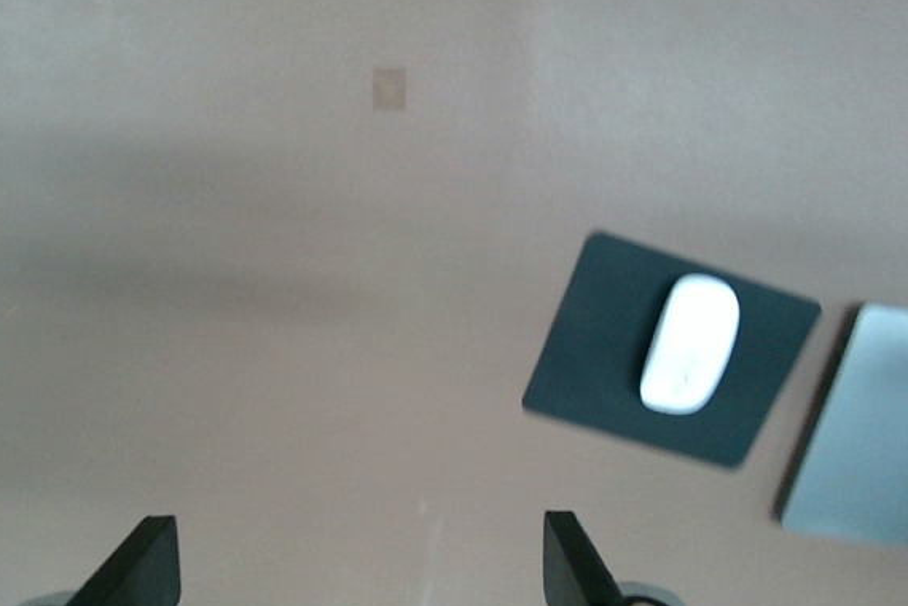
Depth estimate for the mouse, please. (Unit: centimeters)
48.1 centimetres.

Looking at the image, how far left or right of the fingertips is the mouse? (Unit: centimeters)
Right by 23.3 centimetres.

